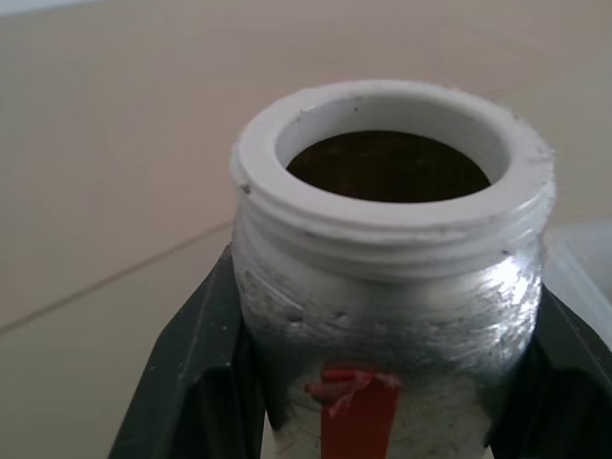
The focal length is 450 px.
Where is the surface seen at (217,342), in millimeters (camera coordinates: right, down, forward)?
(-12, 16, 62)

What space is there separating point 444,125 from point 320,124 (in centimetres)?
1.9

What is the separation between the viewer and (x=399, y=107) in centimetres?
6.8

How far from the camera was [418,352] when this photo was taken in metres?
0.06

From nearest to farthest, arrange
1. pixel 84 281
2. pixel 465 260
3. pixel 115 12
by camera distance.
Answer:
pixel 465 260
pixel 84 281
pixel 115 12

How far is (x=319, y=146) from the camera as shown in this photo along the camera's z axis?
70 millimetres

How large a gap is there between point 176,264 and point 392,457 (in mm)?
163

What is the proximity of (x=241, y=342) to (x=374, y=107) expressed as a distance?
0.04 metres

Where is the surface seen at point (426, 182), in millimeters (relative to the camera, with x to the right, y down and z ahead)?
(20, -8, 73)

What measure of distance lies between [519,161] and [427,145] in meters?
0.02

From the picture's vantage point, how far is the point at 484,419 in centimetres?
6.6

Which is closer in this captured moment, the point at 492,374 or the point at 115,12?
the point at 492,374

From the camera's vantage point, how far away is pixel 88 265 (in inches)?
8.26

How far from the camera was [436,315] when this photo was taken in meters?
0.05

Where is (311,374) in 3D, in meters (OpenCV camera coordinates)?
(0.001, 0.020, 0.061)

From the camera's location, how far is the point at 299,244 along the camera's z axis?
0.05 metres

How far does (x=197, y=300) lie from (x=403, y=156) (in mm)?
40

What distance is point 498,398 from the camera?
0.07m

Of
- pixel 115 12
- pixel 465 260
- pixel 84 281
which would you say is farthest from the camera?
pixel 115 12

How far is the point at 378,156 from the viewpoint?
73 mm

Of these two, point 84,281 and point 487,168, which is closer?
point 487,168

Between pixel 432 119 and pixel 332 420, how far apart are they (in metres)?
0.05
